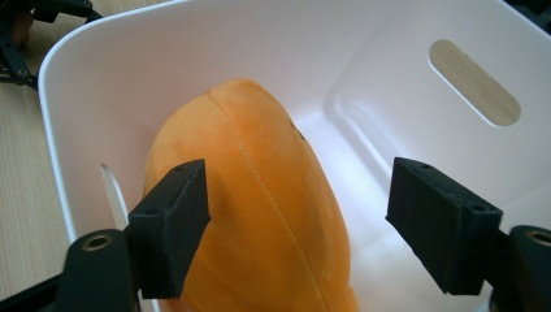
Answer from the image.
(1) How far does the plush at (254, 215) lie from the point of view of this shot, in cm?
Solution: 11.3
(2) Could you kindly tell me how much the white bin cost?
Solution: I'm sorry, but I can't tell its price from the photo.
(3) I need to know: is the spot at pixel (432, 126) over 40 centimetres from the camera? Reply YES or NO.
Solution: NO
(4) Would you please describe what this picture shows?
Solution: A soft orange object that looks like a plush toy sits in a white plastic bin on a light wood-look surface, with black gripper fingers in the foreground.
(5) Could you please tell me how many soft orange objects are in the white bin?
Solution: There is one.
